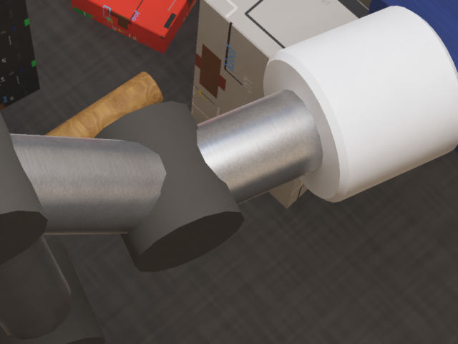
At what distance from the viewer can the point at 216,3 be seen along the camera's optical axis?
72.7 centimetres

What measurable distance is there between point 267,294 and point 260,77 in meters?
0.17

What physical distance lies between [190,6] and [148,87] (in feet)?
0.27

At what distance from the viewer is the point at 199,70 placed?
0.81 metres

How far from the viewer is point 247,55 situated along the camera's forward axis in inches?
28.94

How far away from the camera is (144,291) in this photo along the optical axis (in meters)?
0.83

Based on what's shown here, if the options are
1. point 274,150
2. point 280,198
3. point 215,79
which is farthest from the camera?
point 280,198

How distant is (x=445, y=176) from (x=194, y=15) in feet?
0.70

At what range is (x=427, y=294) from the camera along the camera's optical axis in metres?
0.84

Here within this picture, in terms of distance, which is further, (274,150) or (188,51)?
(188,51)

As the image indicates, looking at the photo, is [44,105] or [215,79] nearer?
[215,79]

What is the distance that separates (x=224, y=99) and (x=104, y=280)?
0.472ft

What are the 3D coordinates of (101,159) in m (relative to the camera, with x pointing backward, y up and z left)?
(-0.509, 0.005, 0.051)

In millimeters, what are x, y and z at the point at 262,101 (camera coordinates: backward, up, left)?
(-566, 32, -15)

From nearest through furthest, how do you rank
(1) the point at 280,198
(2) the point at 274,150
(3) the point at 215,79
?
(2) the point at 274,150
(3) the point at 215,79
(1) the point at 280,198

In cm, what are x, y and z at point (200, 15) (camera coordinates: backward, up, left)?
(-74.7, 9.3, 1.7)

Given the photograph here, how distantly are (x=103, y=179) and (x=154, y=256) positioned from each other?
5.1 centimetres

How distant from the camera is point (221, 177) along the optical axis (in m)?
0.54

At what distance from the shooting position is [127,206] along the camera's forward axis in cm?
51.7

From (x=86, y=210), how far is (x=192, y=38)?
42.0 cm

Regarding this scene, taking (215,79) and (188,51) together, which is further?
(188,51)

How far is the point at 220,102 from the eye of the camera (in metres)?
0.82

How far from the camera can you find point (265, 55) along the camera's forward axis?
0.72 metres
